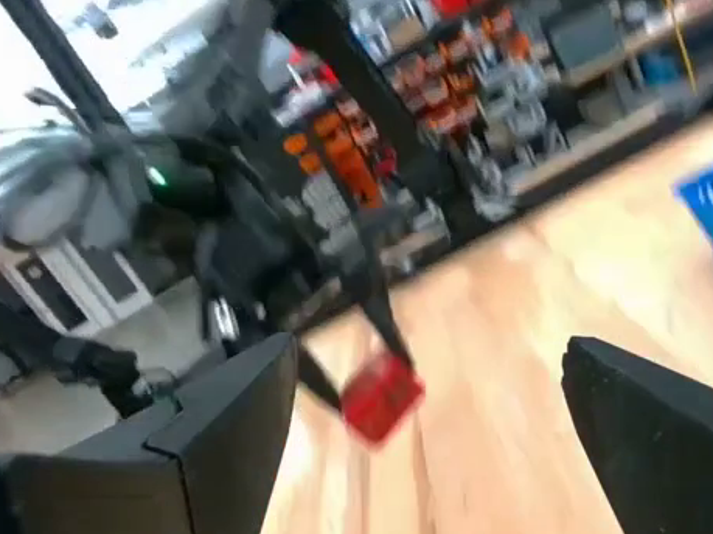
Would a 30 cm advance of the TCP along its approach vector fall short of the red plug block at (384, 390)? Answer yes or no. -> no
